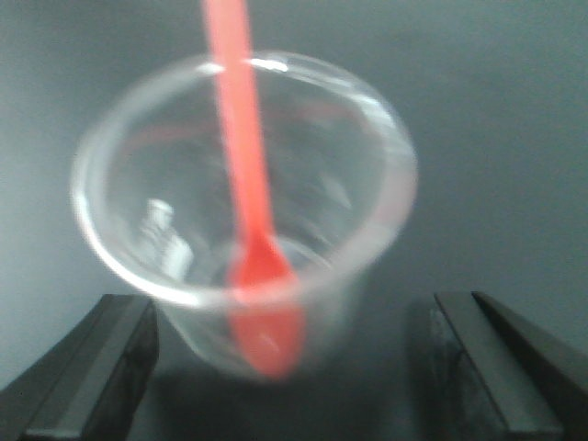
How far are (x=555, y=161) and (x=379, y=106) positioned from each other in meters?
0.075

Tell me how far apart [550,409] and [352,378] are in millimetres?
63

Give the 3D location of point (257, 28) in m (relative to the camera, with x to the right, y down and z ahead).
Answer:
(-0.017, -0.086, 0.220)

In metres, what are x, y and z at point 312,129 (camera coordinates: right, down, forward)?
(0.005, -0.021, 0.127)

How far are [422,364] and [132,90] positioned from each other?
0.170 meters

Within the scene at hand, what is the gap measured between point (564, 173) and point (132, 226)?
16.2cm

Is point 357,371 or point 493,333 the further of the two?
point 357,371

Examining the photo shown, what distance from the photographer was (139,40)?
226mm

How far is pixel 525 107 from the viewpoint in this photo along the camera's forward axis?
0.671ft

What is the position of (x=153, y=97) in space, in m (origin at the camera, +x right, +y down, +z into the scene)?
(-0.035, -0.027, 0.115)

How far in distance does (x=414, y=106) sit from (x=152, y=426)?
0.527 feet

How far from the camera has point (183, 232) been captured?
13.5cm

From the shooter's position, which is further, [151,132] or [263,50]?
[263,50]

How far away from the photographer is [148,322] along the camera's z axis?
105 mm

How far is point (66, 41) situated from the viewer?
0.230m

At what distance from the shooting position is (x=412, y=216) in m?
0.166

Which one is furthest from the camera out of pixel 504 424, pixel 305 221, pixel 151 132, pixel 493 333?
pixel 305 221

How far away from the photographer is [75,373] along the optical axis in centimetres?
8.2

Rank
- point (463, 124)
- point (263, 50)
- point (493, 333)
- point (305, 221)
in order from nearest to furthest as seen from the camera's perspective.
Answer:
point (493, 333) < point (305, 221) < point (463, 124) < point (263, 50)

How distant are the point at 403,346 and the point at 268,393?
42mm

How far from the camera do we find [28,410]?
0.233ft

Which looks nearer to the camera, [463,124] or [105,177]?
[105,177]

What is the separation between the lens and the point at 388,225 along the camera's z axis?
0.530 ft
